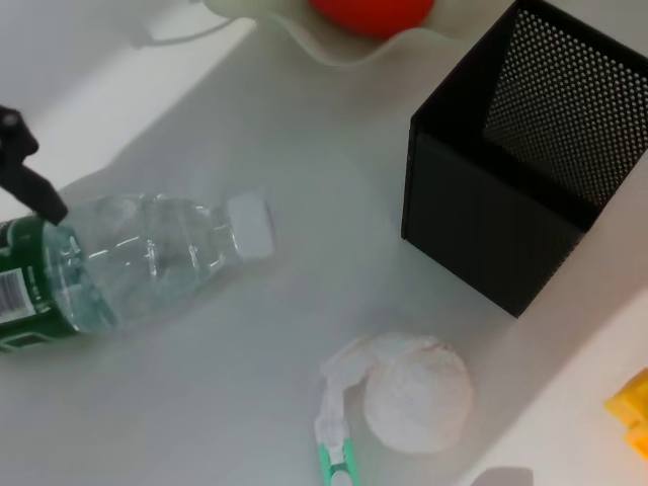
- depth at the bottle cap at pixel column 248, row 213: 11.5 inches.
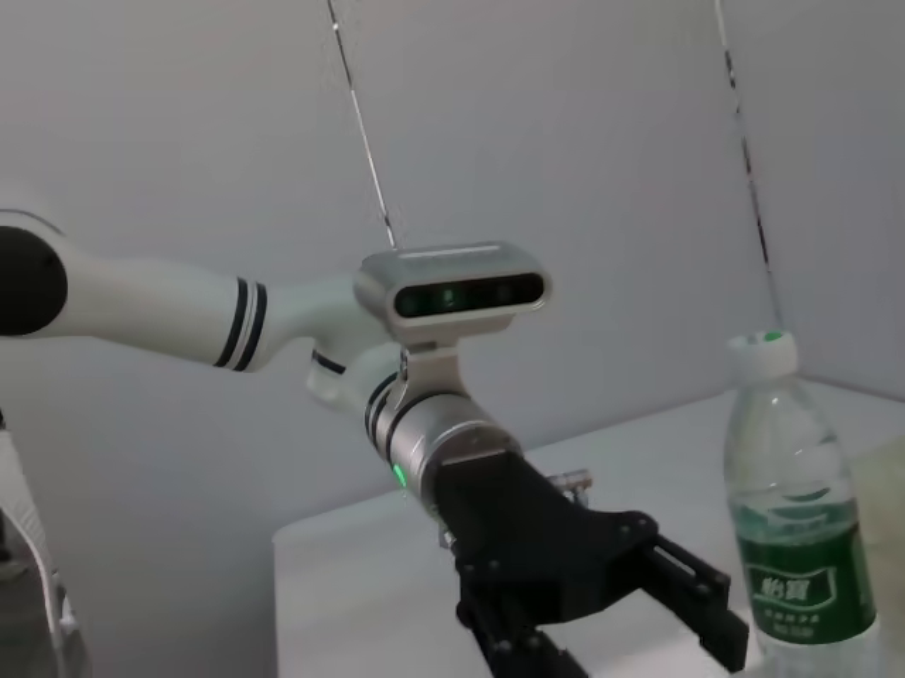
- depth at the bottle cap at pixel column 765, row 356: 15.9 inches.
